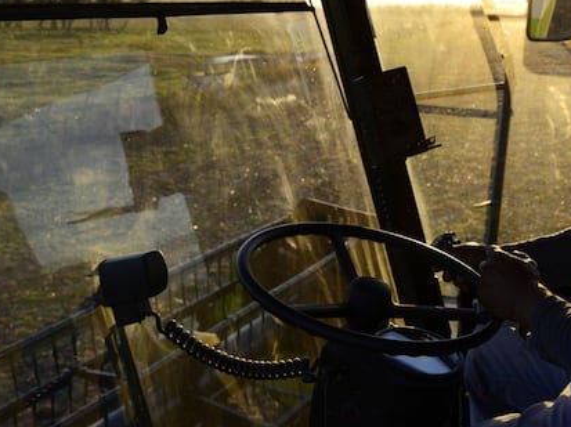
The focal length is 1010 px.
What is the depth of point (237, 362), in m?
2.045
